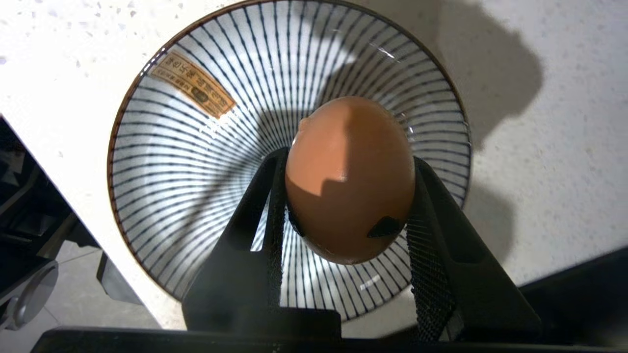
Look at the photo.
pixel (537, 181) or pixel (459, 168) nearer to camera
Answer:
Pixel (459, 168)
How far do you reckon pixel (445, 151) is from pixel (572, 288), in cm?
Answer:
Approx. 19.2 centimeters
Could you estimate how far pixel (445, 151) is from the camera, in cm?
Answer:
Approx. 17.2 centimeters
